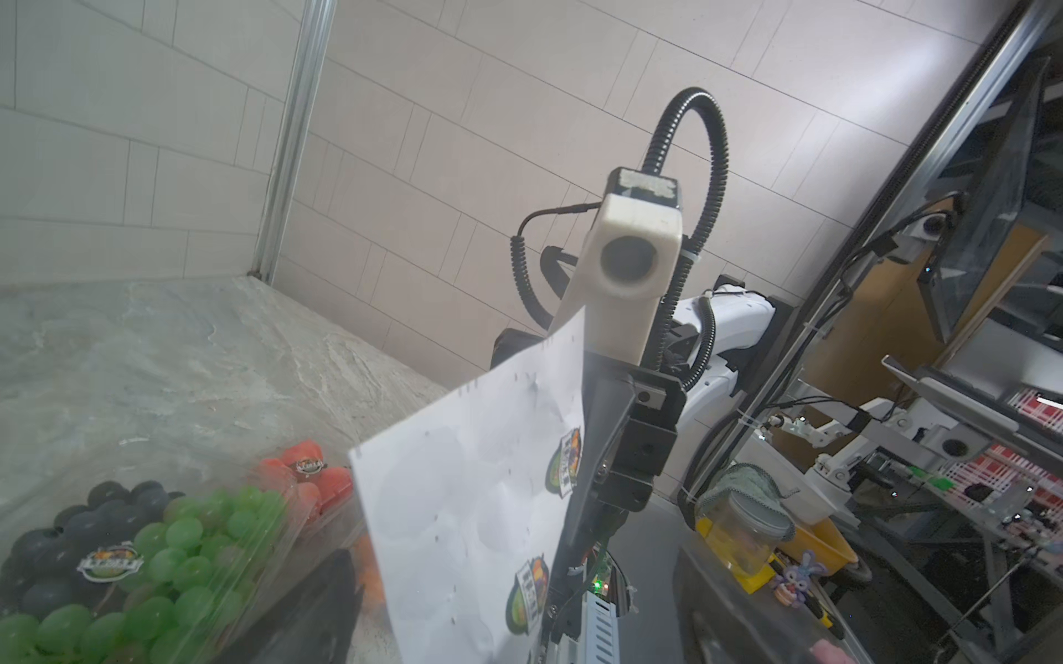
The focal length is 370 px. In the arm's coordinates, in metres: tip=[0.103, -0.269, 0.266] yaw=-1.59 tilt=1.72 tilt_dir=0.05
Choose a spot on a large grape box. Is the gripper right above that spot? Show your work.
Large grape box: pixel (142, 547)
Going straight down, the gripper lands at: (495, 598)
Offset right in the image ≈ -0.169 m
Offset up in the image ≈ 0.104 m
Image right, in the arm's axes = (cos(yaw), sin(yaw)) = (cos(-1.59), sin(-1.59)) = (-0.019, -1.000)
Image up, in the arm's axes = (-sin(yaw), cos(yaw)) = (1.000, -0.019)
Move = offset right × image right + offset up × image up = -0.169 × (-0.019, -1.000) + 0.104 × (1.000, -0.019) = (0.107, 0.167) m
Target = tip + move = (0.103, -0.269) + (0.107, 0.167) = (0.210, -0.102) m
Distance to move = √(0.107² + 0.167²) = 0.198 m
Lined up (within 0.02 m)? 0.198 ≥ 0.02, so no
